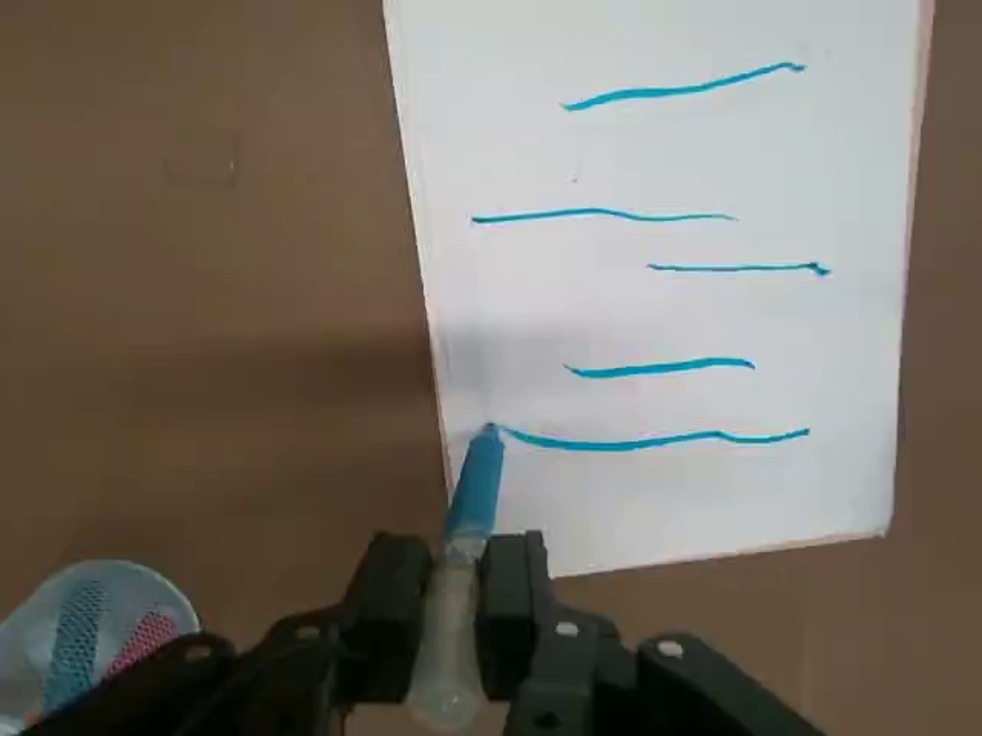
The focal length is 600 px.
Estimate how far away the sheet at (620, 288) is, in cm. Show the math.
Physical size ≈ 22.1 cm
Edge pixels: (424, 288), (904, 288)
Size in the image = 904 - 424 = 480 px
Depth = focal length × physical size / size in the image = 600 × 22.1 / 480 = 27.6 cm
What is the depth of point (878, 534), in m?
0.306
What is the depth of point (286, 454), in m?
0.271
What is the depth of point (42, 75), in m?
0.227
